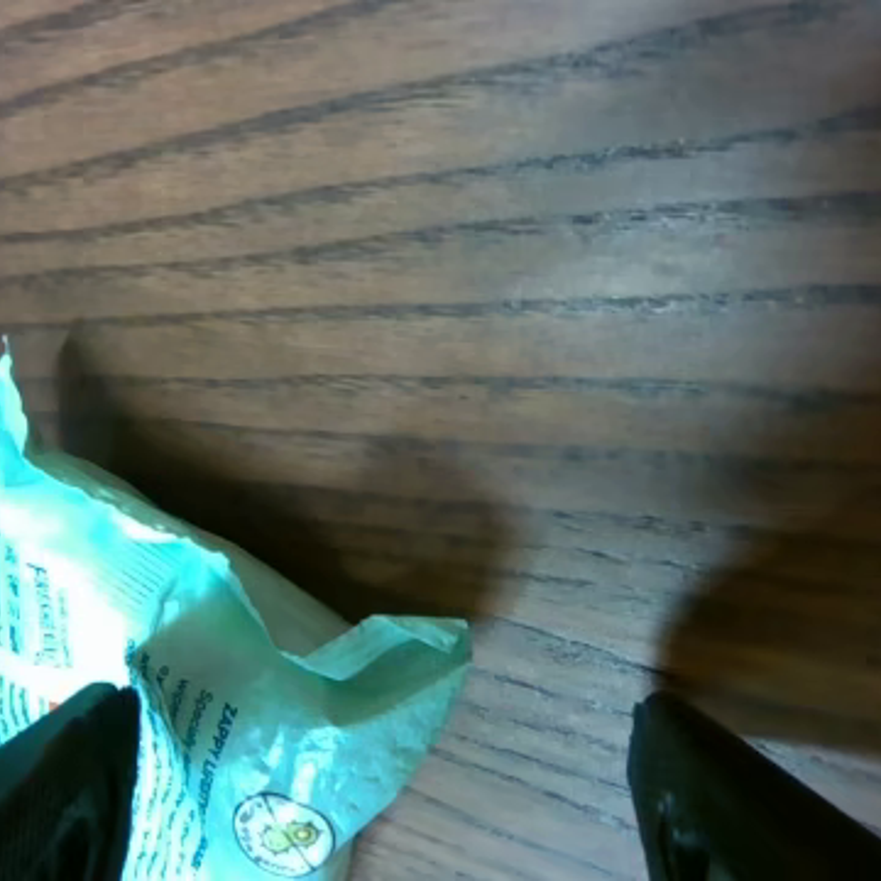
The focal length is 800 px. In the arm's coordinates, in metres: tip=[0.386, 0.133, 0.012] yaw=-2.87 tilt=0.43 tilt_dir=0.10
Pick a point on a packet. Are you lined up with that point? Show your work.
Packet: at (294, 706)
Where the gripper would land: (388, 729)
Offset right in the image ≈ -0.008 m
Offset up in the image ≈ 0.005 m
Image right, in the arm's axes = (cos(yaw), sin(yaw)) = (cos(-2.87), sin(-2.87)) = (-0.963, -0.268)
Image up, in the arm's axes = (-sin(yaw), cos(yaw)) = (0.268, -0.963)
Move = offset right * image right + offset up * image up = -0.008 * (-0.963, -0.268) + 0.005 * (0.268, -0.963) = (0.009, -0.003) m
Target = tip + move = (0.386, 0.133) + (0.009, -0.003) = (0.395, 0.130) m
Distance to move = sqrt(0.009^2 + (-0.003)^2) = 0.009 m
Lined up (within 0.02 m)? 0.009 < 0.02, so yes
